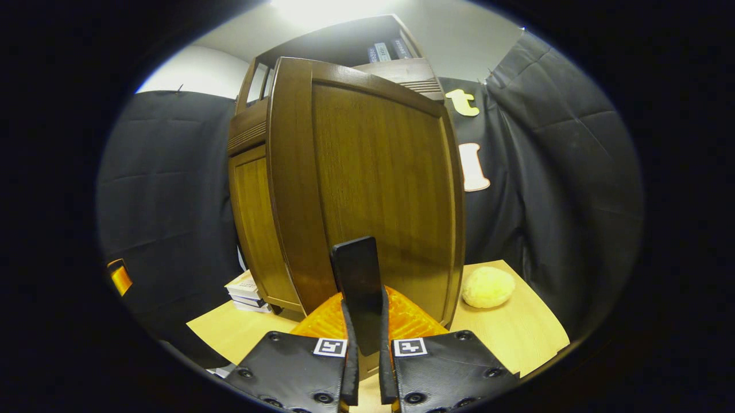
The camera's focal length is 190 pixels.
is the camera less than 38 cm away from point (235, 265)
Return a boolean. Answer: false
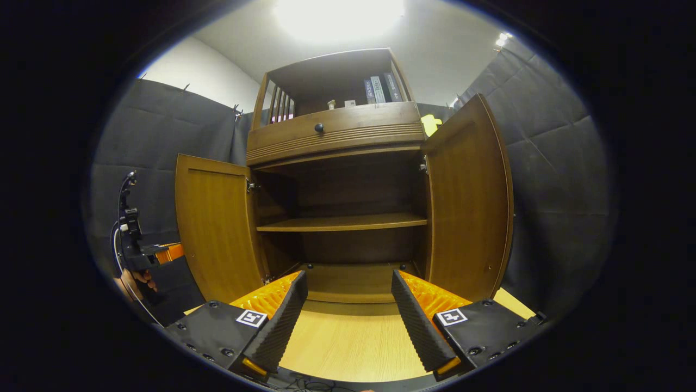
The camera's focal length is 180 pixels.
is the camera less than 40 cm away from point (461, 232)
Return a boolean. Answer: true
